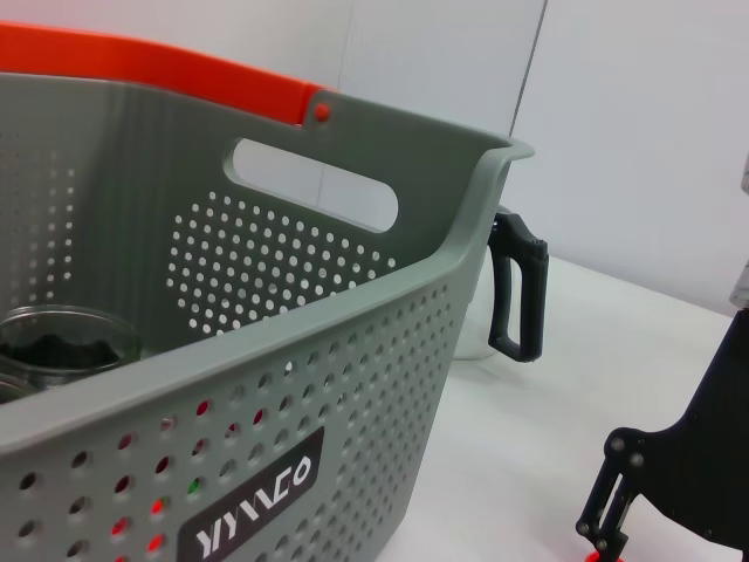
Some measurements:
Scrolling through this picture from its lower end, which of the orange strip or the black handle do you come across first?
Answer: the black handle
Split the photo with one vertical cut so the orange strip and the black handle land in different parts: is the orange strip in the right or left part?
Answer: left
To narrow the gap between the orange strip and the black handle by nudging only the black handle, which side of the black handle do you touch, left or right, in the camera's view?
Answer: right
